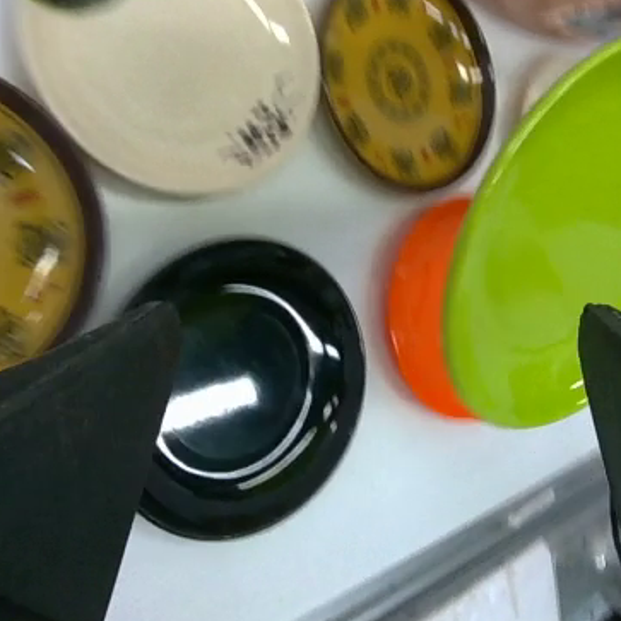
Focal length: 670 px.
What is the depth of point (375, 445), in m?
0.41
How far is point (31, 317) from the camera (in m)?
0.28
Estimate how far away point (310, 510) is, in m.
0.37
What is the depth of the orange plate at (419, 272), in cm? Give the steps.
Physical span ≈ 12.4 cm
Opposite edges: (428, 209), (429, 408)
Span in the image = √((429 − 428)² + (408 − 209)²) = 199 px
Depth = focal length × physical span ÷ span in the image = 670 × 12.4 ÷ 199 = 41.7 cm
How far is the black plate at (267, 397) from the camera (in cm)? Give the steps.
Physical span ≈ 14.5 cm
Opposite edges: (241, 242), (258, 529)
Span in the image = √((258 − 241)² + (529 − 242)²) = 288 px
Depth = focal length × physical span ÷ span in the image = 670 × 14.5 ÷ 288 = 33.7 cm
